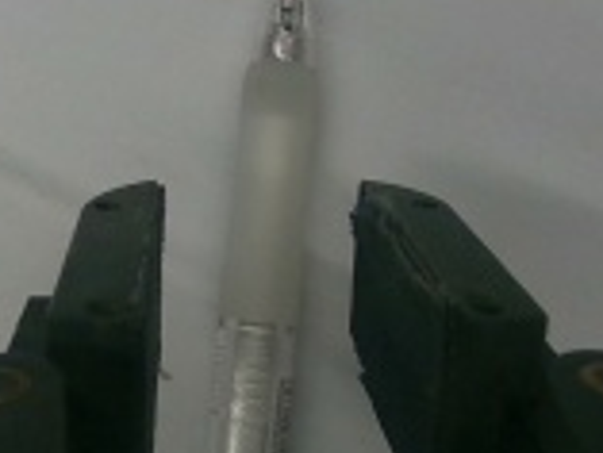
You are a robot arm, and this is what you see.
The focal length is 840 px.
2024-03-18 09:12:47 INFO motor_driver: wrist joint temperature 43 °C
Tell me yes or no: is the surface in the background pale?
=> Yes, it's pale grey.
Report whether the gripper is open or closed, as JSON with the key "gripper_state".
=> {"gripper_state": "open"}
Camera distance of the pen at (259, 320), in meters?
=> 0.118 m
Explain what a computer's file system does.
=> A file system organises how data is stored, named and retrieved on a storage device.
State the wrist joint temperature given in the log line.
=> 43 °C
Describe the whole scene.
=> A pen with a translucent, whitish grip and a clear barrel lies on a plain pale grey surface. Two dark gripper jaws reach in from the lower left and lower right, one on each side of it. The image is slightly blurry and dimly lit.
